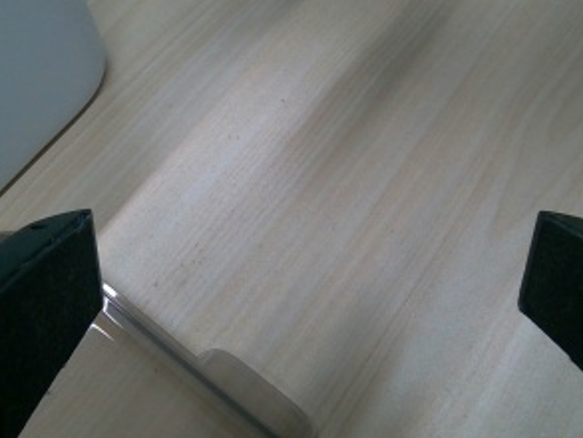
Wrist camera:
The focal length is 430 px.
Query: What depth would a depth sensor at the camera report for pixel (414,16)?
Result: 7.8 inches.
Query: Pixel (564,239) — depth?
Result: 3.2 inches.
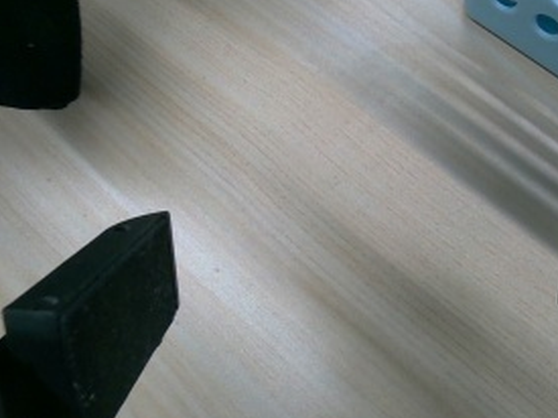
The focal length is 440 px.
Query: What depth would a depth sensor at the camera report for pixel (303,53)?
Result: 6.2 inches.
Query: Pixel (78,104) — depth?
Result: 7.1 inches.
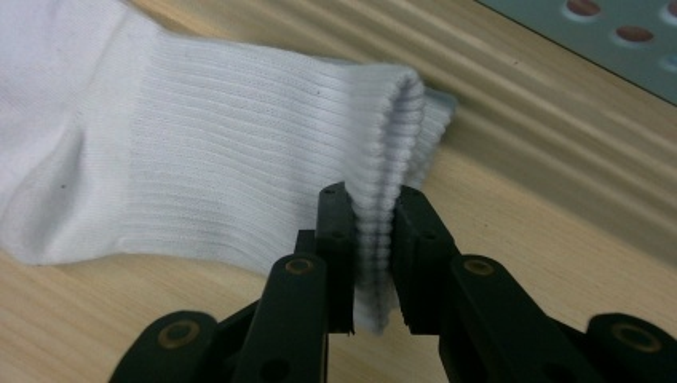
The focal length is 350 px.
Query: What depth would a depth sensor at the camera report for pixel (473,85)?
Result: 4.6 inches.
Query: Pixel (476,94) — depth?
Result: 4.6 inches.
